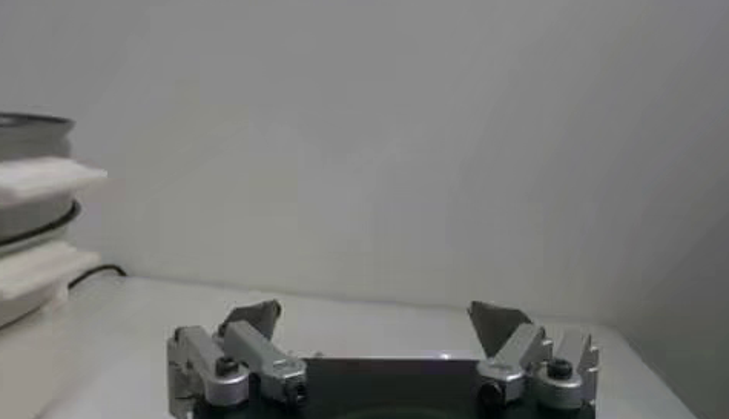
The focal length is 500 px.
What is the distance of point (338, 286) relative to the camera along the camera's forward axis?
64.9 centimetres

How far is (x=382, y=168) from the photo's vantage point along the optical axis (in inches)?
24.14

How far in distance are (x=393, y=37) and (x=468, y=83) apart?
0.103 m

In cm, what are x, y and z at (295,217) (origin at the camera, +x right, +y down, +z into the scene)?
(-8.8, 0.9, 63.8)

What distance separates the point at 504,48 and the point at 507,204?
182 millimetres

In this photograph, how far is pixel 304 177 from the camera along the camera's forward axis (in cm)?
62.6

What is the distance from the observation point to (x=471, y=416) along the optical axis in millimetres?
141

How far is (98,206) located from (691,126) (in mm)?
735

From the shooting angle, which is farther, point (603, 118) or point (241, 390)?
point (603, 118)

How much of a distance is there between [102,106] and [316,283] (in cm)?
36.3

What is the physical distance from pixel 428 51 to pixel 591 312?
0.371 meters

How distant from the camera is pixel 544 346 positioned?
178mm

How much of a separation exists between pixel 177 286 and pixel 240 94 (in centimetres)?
26.4

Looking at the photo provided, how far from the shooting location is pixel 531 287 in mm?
623

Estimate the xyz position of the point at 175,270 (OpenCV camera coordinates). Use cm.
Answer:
(-25.4, 8.2, 67.0)

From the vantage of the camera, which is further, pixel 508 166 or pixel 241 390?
pixel 508 166

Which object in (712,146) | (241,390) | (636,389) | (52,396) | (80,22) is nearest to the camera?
(241,390)

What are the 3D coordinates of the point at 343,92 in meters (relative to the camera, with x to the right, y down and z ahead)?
(-0.026, -0.141, 0.601)

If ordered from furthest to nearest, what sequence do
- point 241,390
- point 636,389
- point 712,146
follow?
point 712,146
point 636,389
point 241,390

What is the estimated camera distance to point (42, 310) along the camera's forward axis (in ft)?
1.187

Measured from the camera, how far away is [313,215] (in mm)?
634

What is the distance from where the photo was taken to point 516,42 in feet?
1.856

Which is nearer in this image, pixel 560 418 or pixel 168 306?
pixel 560 418
